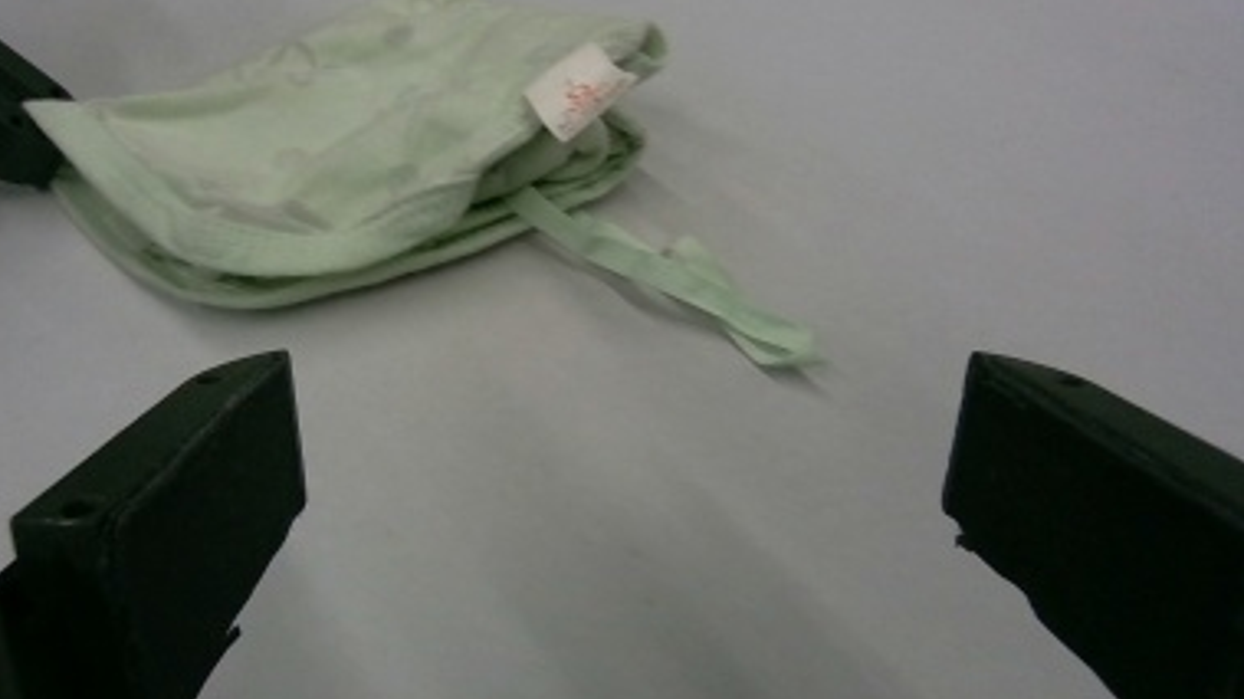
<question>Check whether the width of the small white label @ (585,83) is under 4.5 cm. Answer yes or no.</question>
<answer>Yes</answer>
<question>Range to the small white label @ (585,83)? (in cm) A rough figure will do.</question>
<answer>The distance between the lens and the small white label @ (585,83) is 16 cm.</answer>
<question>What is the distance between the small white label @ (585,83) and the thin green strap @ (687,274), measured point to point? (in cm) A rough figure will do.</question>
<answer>A string stretched from the small white label @ (585,83) to the thin green strap @ (687,274) would measure 5 cm.</answer>
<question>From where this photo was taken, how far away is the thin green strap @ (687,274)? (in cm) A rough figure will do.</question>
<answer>The thin green strap @ (687,274) appears at a camera distance of 17 cm.</answer>
